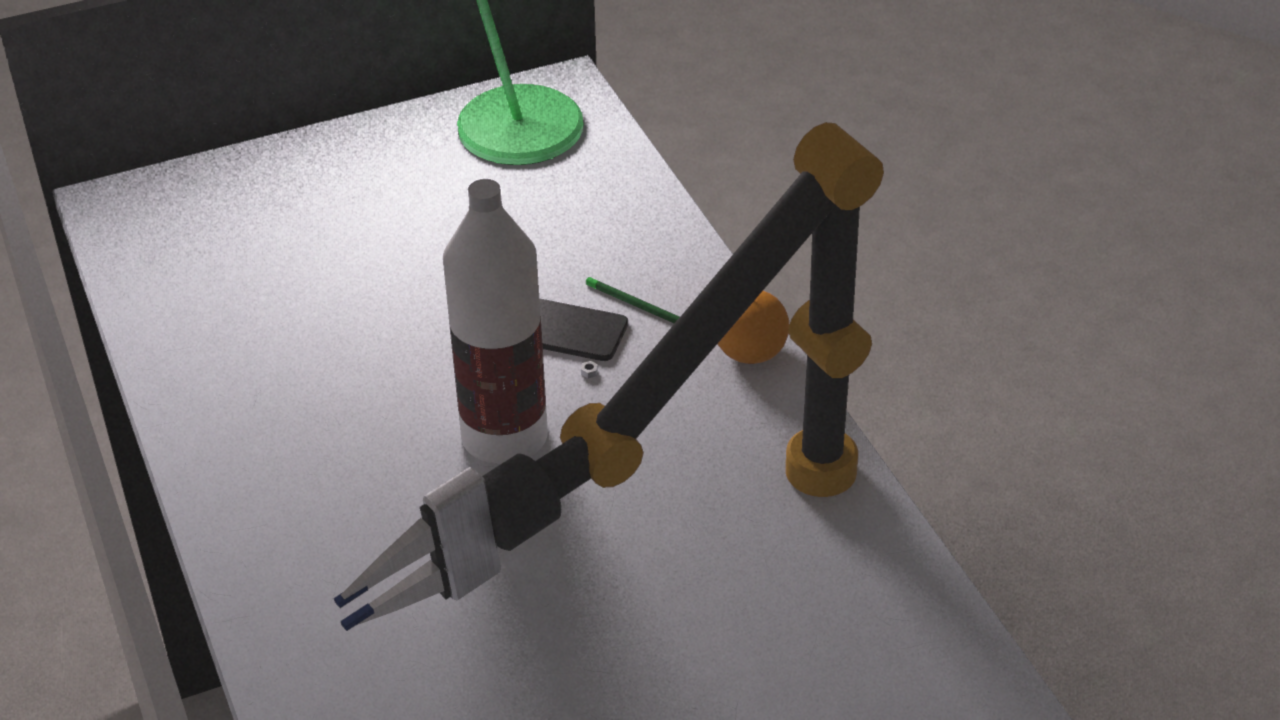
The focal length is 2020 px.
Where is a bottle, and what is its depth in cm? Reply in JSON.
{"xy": [495, 330], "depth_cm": 189.0}
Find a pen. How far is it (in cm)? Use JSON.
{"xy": [632, 300], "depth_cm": 217.8}
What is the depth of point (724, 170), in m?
3.919
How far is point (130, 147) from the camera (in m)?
2.356
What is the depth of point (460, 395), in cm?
197.5
